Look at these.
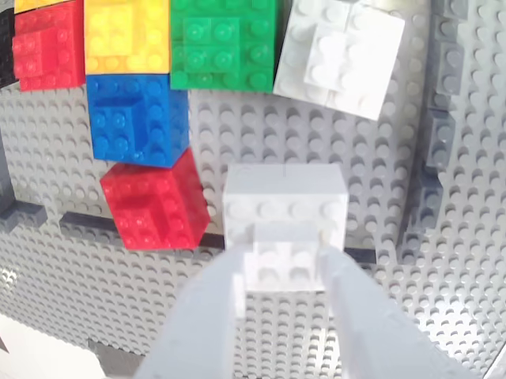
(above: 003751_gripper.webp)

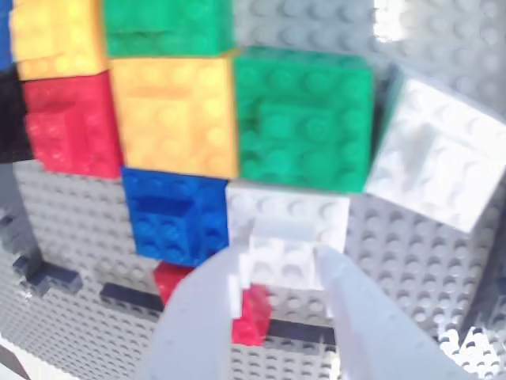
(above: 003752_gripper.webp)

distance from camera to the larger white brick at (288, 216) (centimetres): 11.5
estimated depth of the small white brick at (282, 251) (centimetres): 11.1
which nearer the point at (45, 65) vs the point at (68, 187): point at (45, 65)
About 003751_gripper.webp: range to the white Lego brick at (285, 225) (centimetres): 11.6
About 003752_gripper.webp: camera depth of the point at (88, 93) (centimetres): 10.8
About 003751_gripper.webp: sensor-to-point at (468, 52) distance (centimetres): 13.2
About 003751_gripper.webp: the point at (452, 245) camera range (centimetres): 16.8
